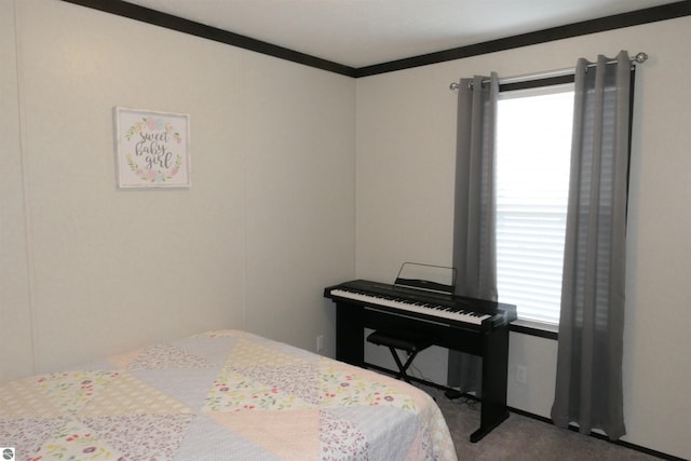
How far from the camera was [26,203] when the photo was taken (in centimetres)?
235

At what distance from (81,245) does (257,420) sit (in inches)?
52.9

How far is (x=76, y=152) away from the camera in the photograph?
2496mm

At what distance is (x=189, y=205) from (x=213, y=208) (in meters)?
0.16

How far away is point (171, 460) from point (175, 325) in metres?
1.40

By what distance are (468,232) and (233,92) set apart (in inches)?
70.5

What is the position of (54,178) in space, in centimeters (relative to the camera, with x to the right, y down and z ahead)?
(-141, -25, 243)

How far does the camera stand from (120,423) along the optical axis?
1.90 m

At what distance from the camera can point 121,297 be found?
271cm

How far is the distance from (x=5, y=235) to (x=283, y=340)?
188 centimetres

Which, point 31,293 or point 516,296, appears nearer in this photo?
point 31,293

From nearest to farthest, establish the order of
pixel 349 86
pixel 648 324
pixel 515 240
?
1. pixel 648 324
2. pixel 515 240
3. pixel 349 86

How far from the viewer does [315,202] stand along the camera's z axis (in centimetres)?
377

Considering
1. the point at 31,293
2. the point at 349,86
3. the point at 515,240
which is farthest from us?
the point at 349,86

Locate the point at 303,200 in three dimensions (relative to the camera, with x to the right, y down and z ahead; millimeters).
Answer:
(-304, -221, 3678)

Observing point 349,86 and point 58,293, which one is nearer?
point 58,293

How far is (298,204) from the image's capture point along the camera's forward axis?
3.64 m

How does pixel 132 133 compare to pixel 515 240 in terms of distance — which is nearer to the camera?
pixel 132 133

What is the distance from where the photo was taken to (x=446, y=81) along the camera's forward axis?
354cm

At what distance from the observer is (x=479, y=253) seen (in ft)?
11.2

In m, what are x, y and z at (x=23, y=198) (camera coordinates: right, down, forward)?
(-1.50, -0.15, 2.34)

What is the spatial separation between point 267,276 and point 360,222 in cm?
101

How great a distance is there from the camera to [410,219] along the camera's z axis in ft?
12.5
